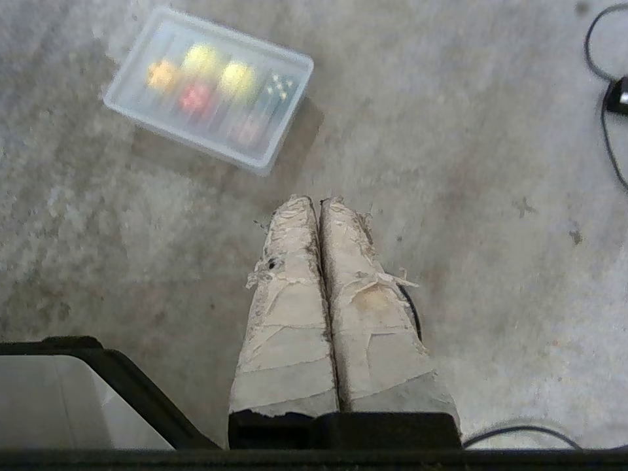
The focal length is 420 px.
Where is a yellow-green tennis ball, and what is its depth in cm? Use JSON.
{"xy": [201, 64], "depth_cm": 63.1}
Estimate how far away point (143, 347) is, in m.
0.618
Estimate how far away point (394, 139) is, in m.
0.647
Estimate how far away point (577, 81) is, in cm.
64.4
